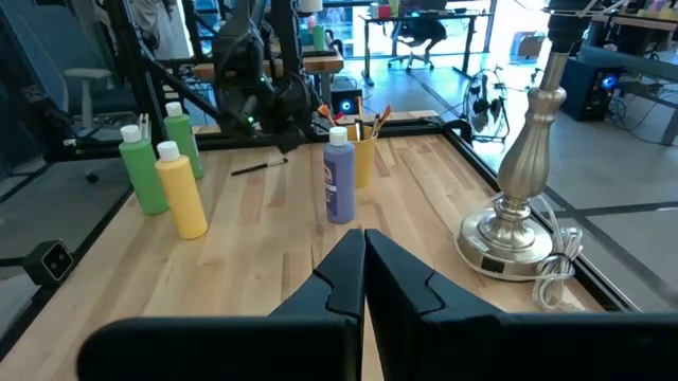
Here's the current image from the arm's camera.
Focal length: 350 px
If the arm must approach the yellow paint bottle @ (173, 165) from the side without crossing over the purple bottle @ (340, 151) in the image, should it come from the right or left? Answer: left
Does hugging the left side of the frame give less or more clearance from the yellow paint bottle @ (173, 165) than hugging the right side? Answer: less
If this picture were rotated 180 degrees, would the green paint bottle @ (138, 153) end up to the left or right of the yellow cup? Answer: right
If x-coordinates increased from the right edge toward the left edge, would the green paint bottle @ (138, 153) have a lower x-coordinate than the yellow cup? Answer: no
